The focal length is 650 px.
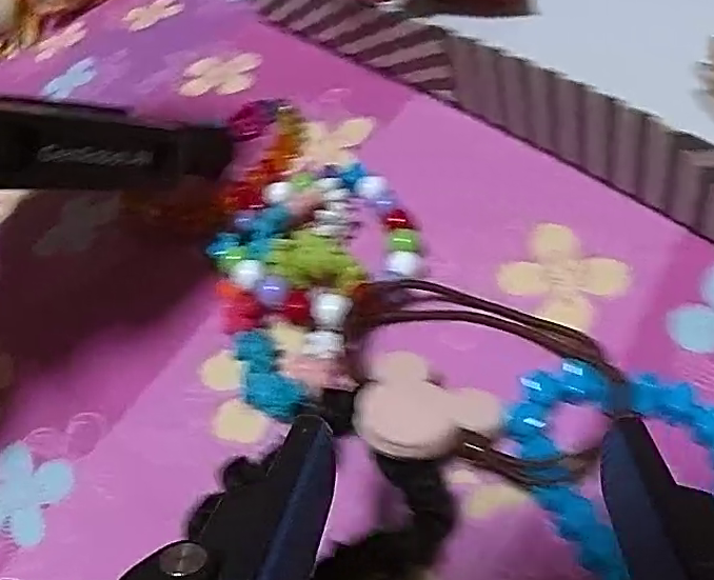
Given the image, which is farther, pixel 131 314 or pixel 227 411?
pixel 131 314

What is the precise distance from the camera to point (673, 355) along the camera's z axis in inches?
6.25

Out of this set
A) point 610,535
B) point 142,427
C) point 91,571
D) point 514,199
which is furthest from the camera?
point 514,199

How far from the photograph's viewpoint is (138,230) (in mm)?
240

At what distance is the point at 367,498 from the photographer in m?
0.157

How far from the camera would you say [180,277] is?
21.8 cm

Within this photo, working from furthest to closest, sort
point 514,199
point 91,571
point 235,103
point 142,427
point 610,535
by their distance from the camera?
point 235,103 → point 514,199 → point 142,427 → point 91,571 → point 610,535

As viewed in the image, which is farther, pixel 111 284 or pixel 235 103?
pixel 235 103

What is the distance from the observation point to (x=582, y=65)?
0.239 metres

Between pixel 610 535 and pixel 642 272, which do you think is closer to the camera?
pixel 610 535

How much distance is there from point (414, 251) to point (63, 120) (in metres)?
0.107

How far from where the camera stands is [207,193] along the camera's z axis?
0.784ft

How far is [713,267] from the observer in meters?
0.171

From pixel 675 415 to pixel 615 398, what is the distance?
0.017 meters

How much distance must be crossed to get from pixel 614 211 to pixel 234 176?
0.140 meters

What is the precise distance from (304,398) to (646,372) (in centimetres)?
9.0

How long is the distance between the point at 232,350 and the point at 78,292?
80 mm

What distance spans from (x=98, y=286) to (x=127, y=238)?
2.3cm

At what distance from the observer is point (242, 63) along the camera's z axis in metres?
0.298

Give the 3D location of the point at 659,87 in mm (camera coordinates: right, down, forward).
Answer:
(115, -78, 222)

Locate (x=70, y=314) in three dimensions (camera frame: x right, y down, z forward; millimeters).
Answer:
(-106, 9, 222)

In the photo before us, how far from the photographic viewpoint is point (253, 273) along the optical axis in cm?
18.4

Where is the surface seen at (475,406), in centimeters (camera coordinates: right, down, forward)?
(2.8, 2.8, 15.4)
